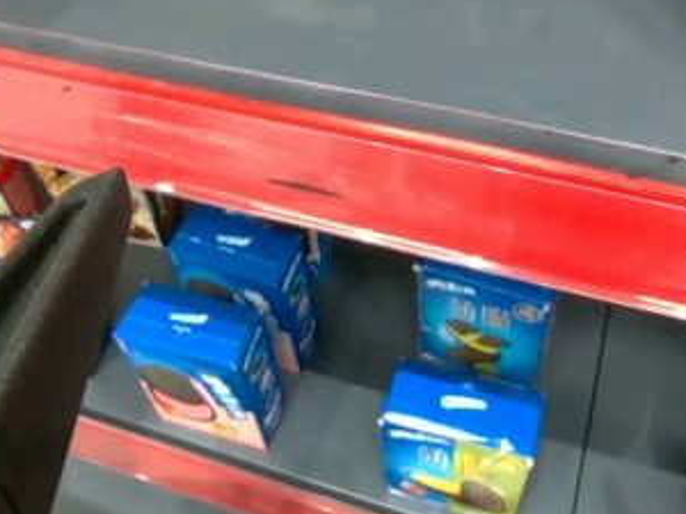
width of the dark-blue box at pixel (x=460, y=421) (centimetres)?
Roughly 10 cm.
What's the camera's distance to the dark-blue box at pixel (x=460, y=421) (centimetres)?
Roughly 49 cm from the viewpoint.
